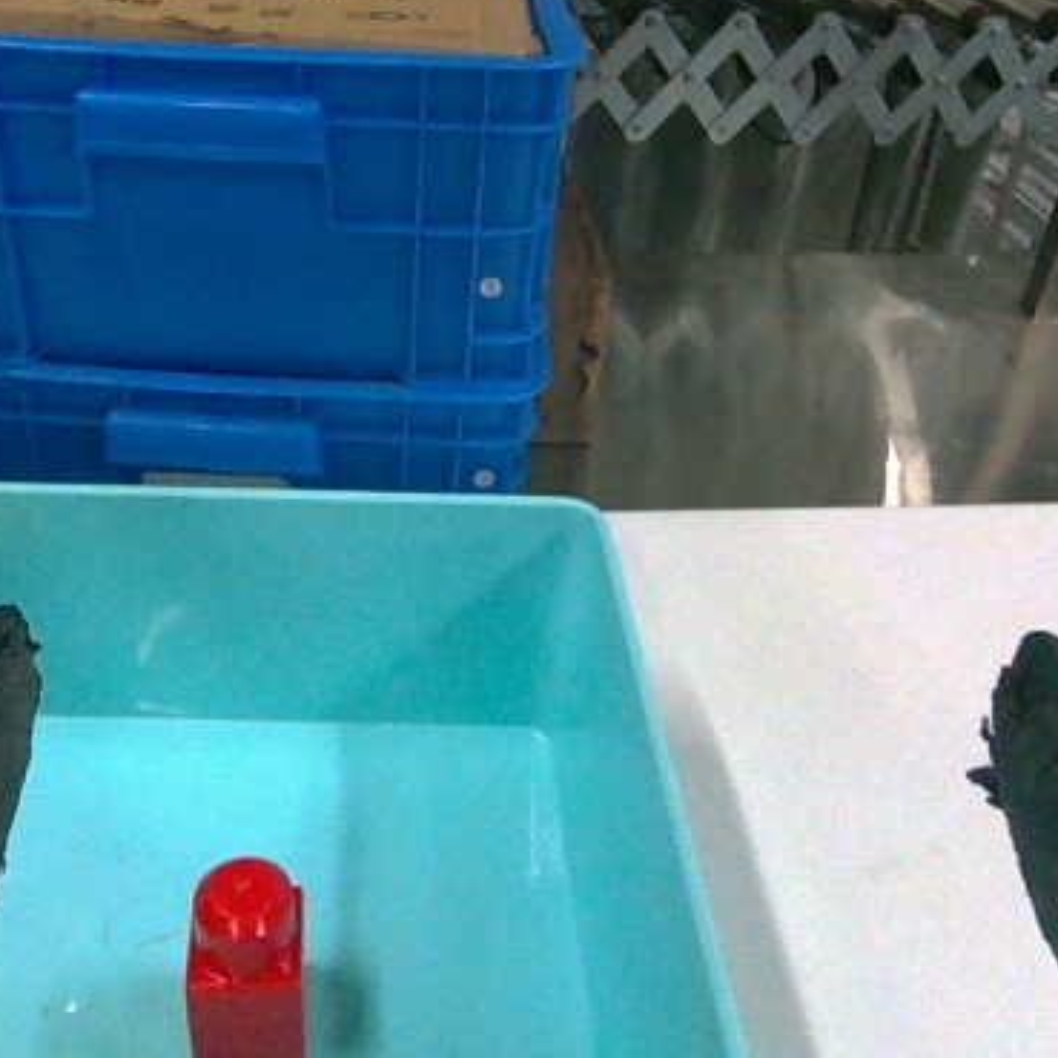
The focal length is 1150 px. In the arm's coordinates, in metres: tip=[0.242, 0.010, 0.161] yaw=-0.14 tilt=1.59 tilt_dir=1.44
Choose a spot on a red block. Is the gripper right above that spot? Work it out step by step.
Red block: pixel (248, 964)
Spot straight below the gripper: below the image
Gap right in the image ≈ -0.047 m
Gap up in the image ≈ 0.107 m
Image right, in the arm's axes = (cos(yaw), sin(yaw)) = (cos(-0.14), sin(-0.14)) = (0.990, -0.140)
Image up, in the arm's axes = (-sin(yaw), cos(yaw)) = (0.140, 0.990)
Move = gap right × image right + gap up × image up = -0.047 × (0.990, -0.140) + 0.107 × (0.140, 0.990) = (-0.032, 0.113) m
Target = tip + move = (0.242, 0.010) + (-0.032, 0.113) = (0.210, 0.123) m
Length of the move = √((-0.032)² + 0.113²) = 0.117 m
Lined up (within 0.02 m)? 0.117 ≥ 0.02, so no
